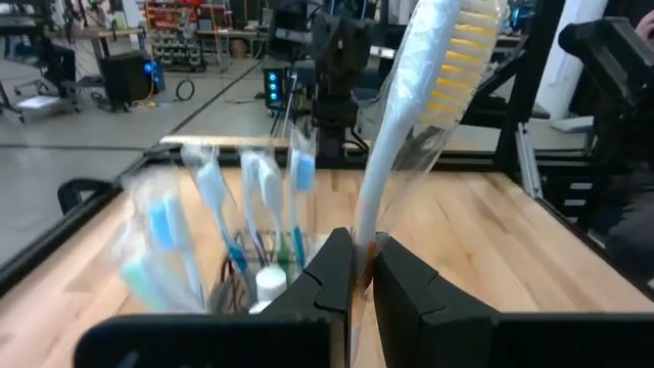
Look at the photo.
Along the viewing direction, how far away is the surface at (392,283)?
Options: 0.20 metres | 0.12 metres | 0.32 metres | 0.07 metres
-> 0.07 metres
Need depth of the surface at (563,334) from the camera.
-> 0.04 metres
In this picture, how far from the camera is the surface at (442,75)?
Options: 0.08 metres | 0.12 metres
-> 0.08 metres
Depth comparison between the surface at (520,74) and the surface at (338,307): which is farther?
Options: the surface at (520,74) | the surface at (338,307)
-> the surface at (520,74)
